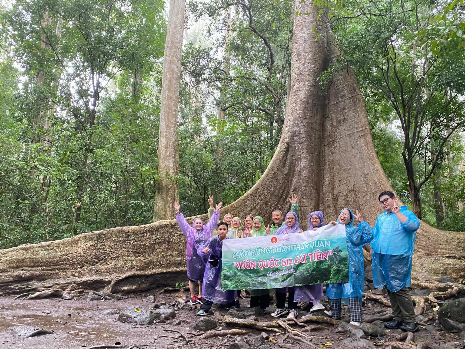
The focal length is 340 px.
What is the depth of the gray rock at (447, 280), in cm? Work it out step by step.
Edges: (437, 281), (455, 281)
Physical span ≈ 27.4 cm
Apparent span = 455 - 437 = 18 px
Distance = focal length · physical span / apparent span = 340 · 27.4 / 18 = 517.6 cm
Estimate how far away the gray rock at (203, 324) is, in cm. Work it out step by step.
Edges: (192, 326), (216, 322)
Physical span ≈ 28.6 cm
Apparent span = √((216 - 192)² + (326 - 322)²) = 24 px
Distance = focal length · physical span / apparent span = 340 · 28.6 / 24 = 405.2 cm
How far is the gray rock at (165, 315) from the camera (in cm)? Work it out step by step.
Edges: (153, 313), (175, 313)
Physical span ≈ 30.0 cm
Apparent span = 175 - 153 = 22 px
Distance = focal length · physical span / apparent span = 340 · 30.0 / 22 = 463.6 cm
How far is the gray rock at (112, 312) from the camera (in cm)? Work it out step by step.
Edges: (102, 312), (119, 311)
Physical span ≈ 23.5 cm
Apparent span = √((119 - 102)² + (312 - 311)²) = 17 px
Distance = focal length · physical span / apparent span = 340 · 23.5 / 17 = 470.0 cm
